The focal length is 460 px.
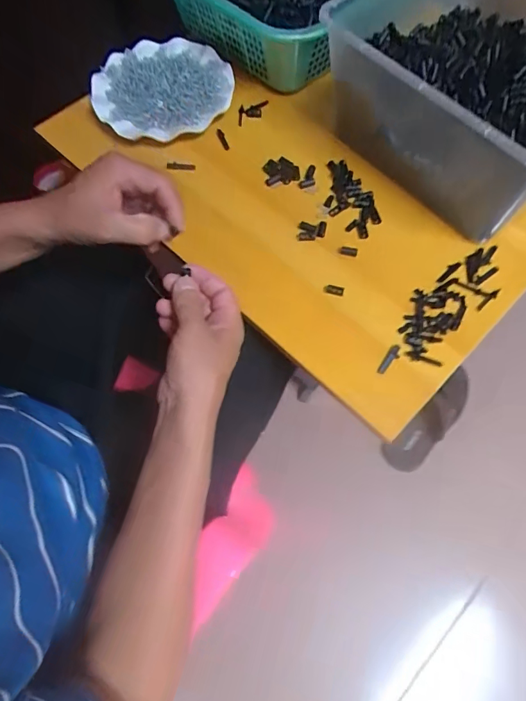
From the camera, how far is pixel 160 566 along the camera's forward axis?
1.152ft

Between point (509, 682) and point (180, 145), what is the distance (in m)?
1.394

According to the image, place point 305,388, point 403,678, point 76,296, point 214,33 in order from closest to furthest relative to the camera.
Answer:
point 76,296
point 214,33
point 305,388
point 403,678

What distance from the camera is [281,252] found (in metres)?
0.529

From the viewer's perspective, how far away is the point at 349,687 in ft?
4.080

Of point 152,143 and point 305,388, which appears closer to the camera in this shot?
point 152,143

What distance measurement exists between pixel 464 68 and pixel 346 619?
1.393 meters

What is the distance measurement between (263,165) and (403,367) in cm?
30.6

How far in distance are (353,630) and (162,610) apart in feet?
3.962

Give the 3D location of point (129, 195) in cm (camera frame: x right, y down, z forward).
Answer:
(-11.9, -13.9, 41.0)

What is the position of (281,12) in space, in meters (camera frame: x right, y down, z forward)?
(0.025, -0.450, 0.610)

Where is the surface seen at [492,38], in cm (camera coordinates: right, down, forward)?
(29.5, -40.1, 58.9)

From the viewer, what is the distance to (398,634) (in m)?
1.311

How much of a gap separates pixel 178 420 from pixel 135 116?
428mm

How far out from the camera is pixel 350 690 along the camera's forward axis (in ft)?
4.060

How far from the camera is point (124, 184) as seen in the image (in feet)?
1.268

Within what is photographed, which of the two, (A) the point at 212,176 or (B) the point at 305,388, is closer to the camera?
(A) the point at 212,176

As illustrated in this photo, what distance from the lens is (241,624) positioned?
4.584ft

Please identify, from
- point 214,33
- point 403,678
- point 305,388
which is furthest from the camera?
point 403,678

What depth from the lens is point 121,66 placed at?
0.620 meters

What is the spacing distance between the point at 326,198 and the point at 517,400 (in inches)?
64.50

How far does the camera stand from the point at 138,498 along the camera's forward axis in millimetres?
367

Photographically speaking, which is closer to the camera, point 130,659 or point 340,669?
point 130,659
